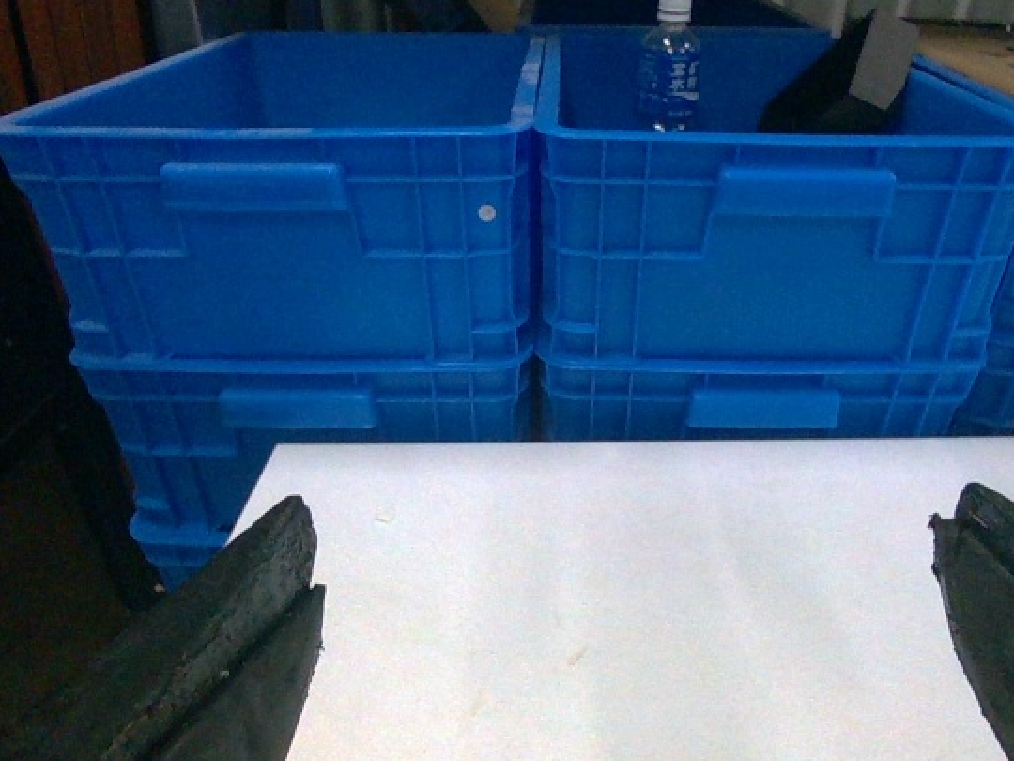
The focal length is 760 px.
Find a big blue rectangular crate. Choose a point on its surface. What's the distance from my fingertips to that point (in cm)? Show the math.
Where the fingertips would meet: at (635, 526), depth ≈ 10.0 cm
Big blue rectangular crate: at (269, 194), depth ≈ 43.4 cm
Ahead = object depth − fingertip depth = 43.4 − 10.0 = 33.4 cm
Right of the fingertips ≈ -18.1 cm
Down from the fingertips ≈ -11.5 cm
Distance = √(ahead² + right² + down²) = √(33.4² + (-18.1)² + (-11.5)²) = 39.7 cm
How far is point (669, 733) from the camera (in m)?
0.343
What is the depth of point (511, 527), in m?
0.459
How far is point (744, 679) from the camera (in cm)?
36.8
